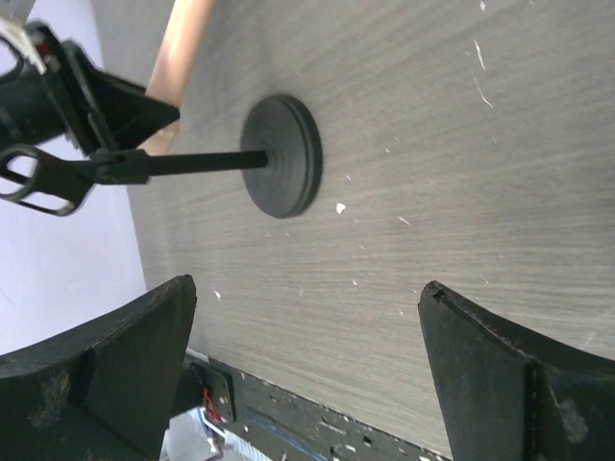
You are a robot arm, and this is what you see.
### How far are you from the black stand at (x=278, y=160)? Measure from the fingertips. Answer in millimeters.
about 231 mm

